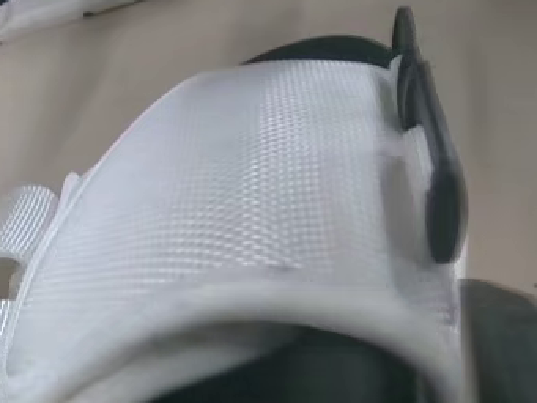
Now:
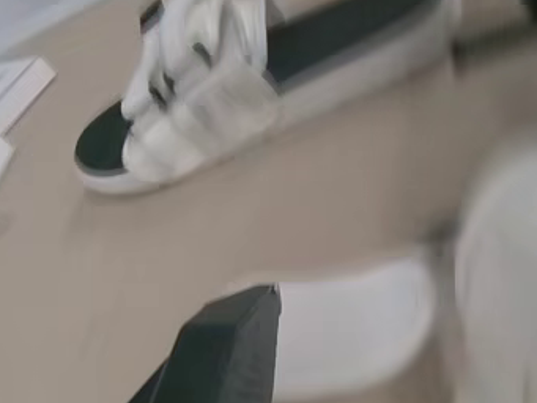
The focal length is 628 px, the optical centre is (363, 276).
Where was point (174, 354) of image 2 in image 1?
on the gripper
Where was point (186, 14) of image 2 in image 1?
out of view
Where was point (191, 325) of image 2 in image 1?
on the gripper
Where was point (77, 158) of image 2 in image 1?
out of view
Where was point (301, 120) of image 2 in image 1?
[36, 22]
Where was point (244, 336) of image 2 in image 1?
on the gripper
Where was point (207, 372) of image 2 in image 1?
on the gripper
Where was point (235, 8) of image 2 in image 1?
out of view
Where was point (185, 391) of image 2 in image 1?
on the gripper
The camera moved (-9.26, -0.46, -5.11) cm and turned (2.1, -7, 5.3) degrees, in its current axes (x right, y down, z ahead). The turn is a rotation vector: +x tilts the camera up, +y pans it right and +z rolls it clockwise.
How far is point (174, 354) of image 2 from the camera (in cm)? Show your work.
In image 1: it moves with the camera, so can't triangulate
Depth by eye ≈ 7.3 cm
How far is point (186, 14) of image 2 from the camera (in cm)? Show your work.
In image 1: out of view, so can't triangulate
Depth by eye ≈ 37.4 cm
